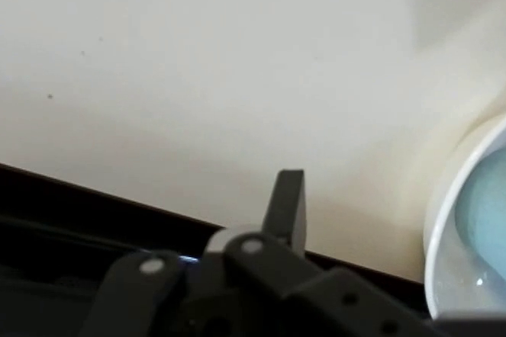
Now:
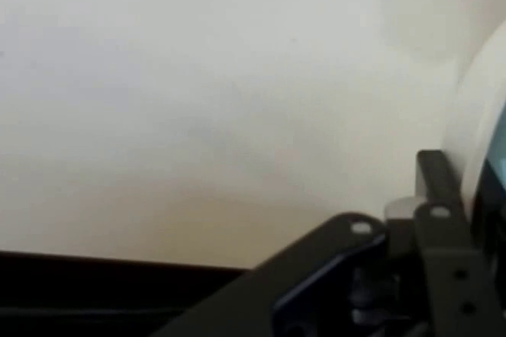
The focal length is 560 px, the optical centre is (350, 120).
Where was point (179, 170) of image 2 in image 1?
[210, 148]
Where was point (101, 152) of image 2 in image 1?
[155, 124]
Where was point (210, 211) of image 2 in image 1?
[228, 185]
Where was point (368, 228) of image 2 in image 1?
on the gripper
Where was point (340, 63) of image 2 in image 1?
[349, 83]
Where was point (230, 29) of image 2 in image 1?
[267, 45]
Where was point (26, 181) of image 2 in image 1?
[98, 138]
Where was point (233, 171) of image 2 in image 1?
[251, 156]
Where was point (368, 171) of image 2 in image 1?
[360, 175]
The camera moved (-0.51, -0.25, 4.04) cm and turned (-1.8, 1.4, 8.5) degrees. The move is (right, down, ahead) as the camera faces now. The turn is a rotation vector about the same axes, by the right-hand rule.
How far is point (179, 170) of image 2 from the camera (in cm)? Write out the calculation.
Match in image 1: (210, 148)
Lens distortion: small
Without the rotation = (210, 148) rotated by (1.8, -1.4, -8.5) degrees = (200, 152)
Parallax in x = 200 − 179 = 21 px
Pixels from centre = 200 − 350 = -150 px
Depth = (focal length × move right − pixels from centre × move ahead) / parallax = (560 × (-0.51) − (-150) × 4.04) / 21 = (-285.6 − (-606)) / 21 = 320.4 / 21 = 15.3 cm
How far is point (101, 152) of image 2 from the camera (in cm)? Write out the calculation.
Match in image 1: (155, 124)
Lens distortion: small
Without the rotation = (155, 124) rotated by (1.8, -1.4, -8.5) degrees = (141, 136)
Parallax in x = 141 − 101 = 40 px
Pixels from centre = 141 − 350 = -209 px
Depth = (focal length × move right − pixels from centre × move ahead) / parallax = (560 × (-0.51) − (-209) × 4.04) / 40 = (-285.6 − (-844.36)) / 40 = 558.76 / 40 = 14.0 cm
